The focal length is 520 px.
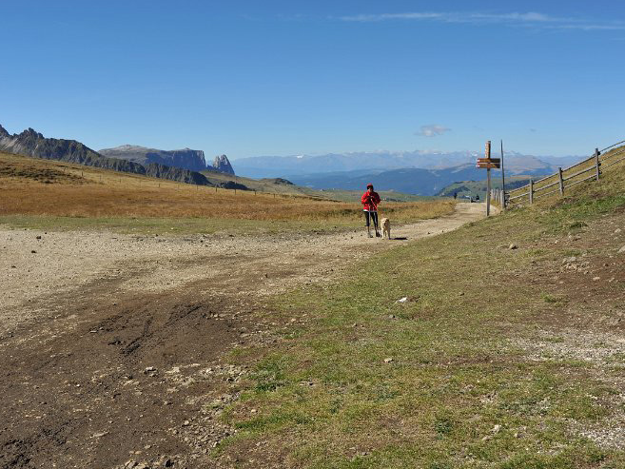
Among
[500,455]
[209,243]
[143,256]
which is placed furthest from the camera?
[209,243]

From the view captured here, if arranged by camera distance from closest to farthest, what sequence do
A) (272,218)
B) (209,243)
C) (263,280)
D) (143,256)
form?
1. (263,280)
2. (143,256)
3. (209,243)
4. (272,218)

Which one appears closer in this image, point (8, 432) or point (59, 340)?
point (8, 432)

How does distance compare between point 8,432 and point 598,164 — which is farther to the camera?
point 598,164

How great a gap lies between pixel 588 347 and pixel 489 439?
3.84 metres

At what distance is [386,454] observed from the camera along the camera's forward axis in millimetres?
6171

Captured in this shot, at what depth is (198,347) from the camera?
1132cm

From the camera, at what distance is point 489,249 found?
1976 cm

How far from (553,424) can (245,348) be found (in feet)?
21.2

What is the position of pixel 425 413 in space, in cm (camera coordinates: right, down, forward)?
(153, 242, 704)

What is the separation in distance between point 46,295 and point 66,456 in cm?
1068

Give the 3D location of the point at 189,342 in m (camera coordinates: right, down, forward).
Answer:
(-2.77, 2.45, 11.66)

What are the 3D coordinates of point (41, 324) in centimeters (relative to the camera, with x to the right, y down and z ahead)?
(-693, 231, 1317)

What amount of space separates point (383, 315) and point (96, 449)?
294 inches

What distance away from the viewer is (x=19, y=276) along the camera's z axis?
63.3 feet

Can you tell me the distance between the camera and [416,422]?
22.4 feet

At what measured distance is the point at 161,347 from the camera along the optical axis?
11.4 m

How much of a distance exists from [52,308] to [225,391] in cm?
843

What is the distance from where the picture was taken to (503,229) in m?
24.5

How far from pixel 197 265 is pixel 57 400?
13.4 meters

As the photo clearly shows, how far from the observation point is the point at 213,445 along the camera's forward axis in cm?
708

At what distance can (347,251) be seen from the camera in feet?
83.7

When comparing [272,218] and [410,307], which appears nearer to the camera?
[410,307]
